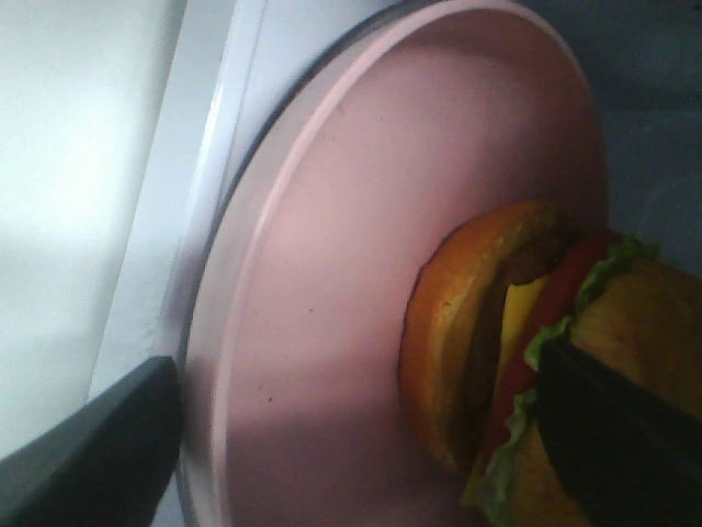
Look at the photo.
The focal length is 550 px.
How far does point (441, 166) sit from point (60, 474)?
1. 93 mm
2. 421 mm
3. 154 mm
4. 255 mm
3. 154 mm
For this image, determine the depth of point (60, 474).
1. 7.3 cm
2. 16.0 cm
1. 7.3 cm
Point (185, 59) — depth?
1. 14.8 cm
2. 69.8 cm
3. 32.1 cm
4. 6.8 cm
1. 14.8 cm
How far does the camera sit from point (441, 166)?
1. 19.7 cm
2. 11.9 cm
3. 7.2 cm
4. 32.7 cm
1. 19.7 cm
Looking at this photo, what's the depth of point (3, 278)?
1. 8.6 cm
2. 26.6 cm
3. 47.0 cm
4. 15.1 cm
4. 15.1 cm
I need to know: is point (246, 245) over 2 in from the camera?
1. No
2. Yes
2. Yes
